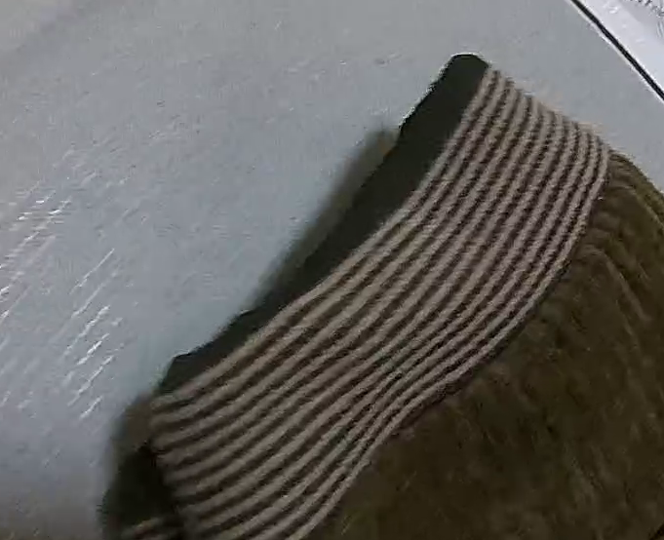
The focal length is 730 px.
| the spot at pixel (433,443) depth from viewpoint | 13.9 cm |
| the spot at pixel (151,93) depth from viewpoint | 18.2 cm |
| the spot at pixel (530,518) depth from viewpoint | 14.3 cm |
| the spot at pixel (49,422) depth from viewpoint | 14.8 cm |
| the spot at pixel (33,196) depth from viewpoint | 16.2 cm |
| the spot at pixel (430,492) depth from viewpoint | 13.6 cm |
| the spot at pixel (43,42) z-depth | 17.5 cm |
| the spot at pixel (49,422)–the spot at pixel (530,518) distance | 10.7 cm |
